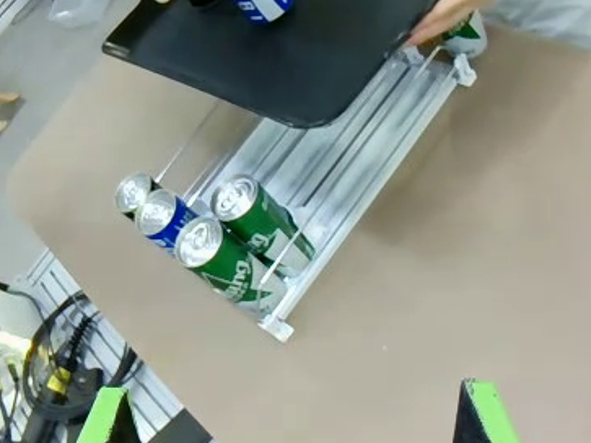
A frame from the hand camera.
Distance from camera to the surface at (541, 355): does it exceed 1200 mm? (yes/no)
Answer: no
Checking: how far is the surface at (109, 380) from my camera right now?
Answer: 877 mm
Depth check: is the surface at (91, 334) in front of the surface at (218, 264) from the camera's point of view? (yes/no)
Answer: no
The surface at (109, 380) from the surface at (541, 355), distance?
Answer: 655 mm
Camera-to-surface at (577, 324) range?
Answer: 487 mm
